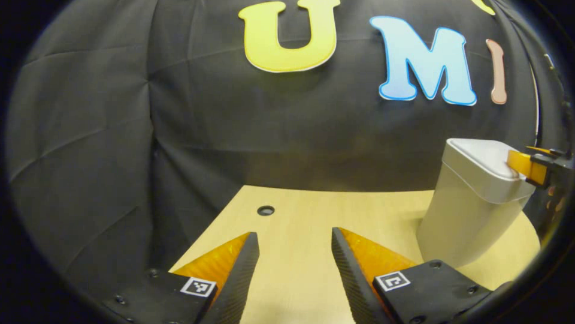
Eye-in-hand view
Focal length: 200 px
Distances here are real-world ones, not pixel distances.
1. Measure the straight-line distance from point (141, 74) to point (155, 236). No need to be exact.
Close to 35 inches.
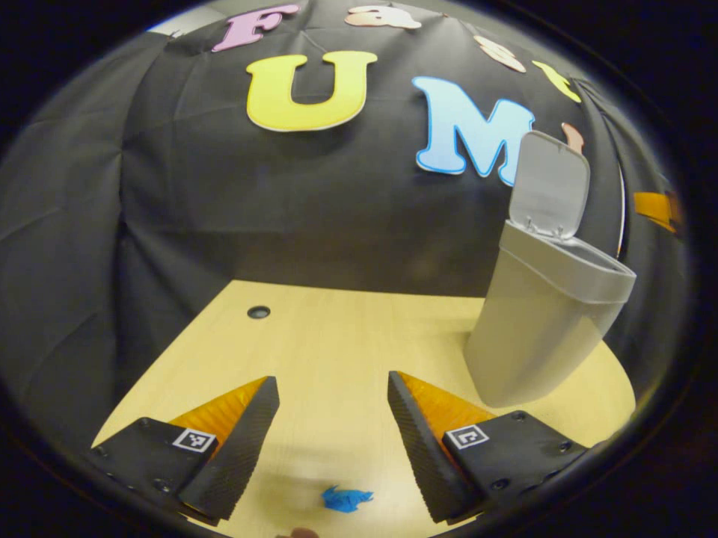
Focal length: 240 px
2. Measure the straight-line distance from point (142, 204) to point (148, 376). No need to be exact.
Close to 26 inches.
